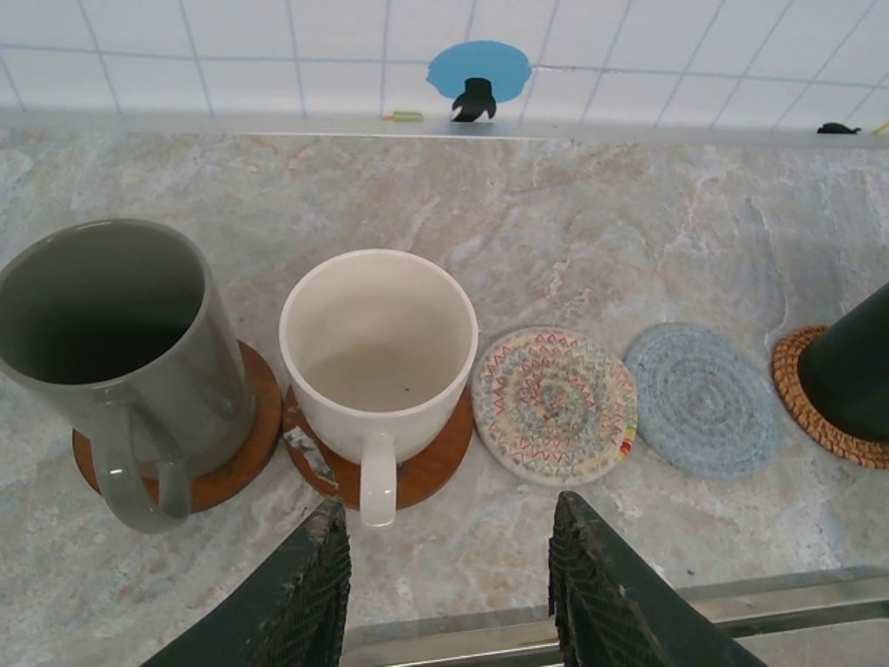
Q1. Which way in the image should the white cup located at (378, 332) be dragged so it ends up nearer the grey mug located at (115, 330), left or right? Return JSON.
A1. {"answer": "left"}

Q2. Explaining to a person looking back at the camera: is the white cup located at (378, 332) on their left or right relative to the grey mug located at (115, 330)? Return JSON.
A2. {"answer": "left"}

